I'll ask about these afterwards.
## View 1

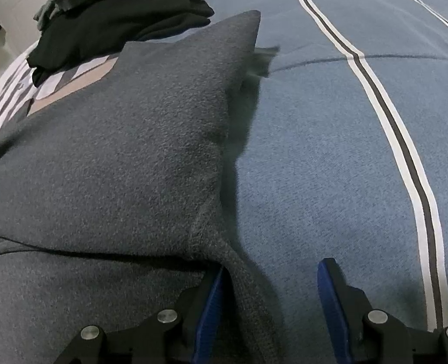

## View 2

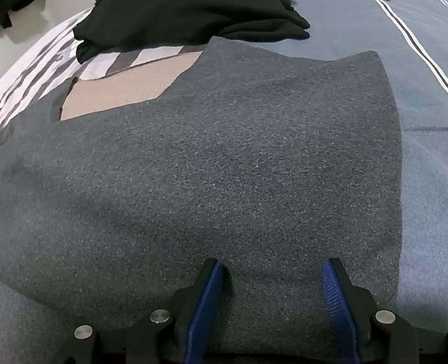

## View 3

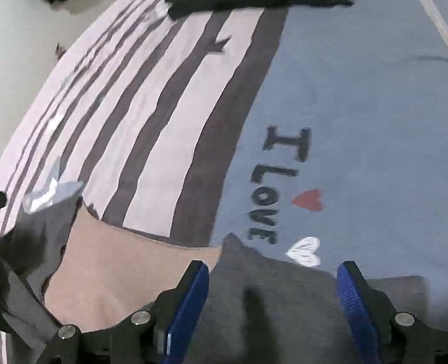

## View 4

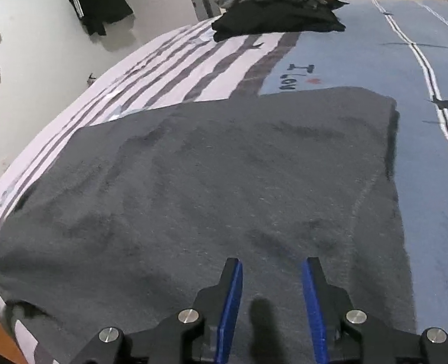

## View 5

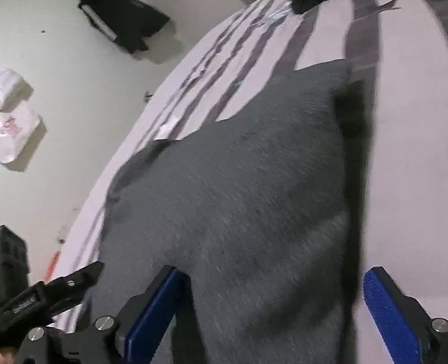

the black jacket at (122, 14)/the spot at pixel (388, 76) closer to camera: The spot at pixel (388, 76)
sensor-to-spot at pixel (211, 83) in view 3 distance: 0.298 metres
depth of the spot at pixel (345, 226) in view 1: 0.115 metres
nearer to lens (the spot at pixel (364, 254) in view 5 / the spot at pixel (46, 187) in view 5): The spot at pixel (364, 254) in view 5
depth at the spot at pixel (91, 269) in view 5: 0.208 metres
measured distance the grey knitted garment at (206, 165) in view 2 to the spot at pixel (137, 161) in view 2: 0.043 metres
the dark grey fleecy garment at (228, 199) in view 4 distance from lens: 0.192 metres
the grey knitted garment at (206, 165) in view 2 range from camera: 0.137 metres
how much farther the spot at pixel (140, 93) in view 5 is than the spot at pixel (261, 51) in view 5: 1.743 metres
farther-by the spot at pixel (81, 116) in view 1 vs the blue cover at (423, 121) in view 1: 0.031 metres
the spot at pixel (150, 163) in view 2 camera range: 0.146 metres
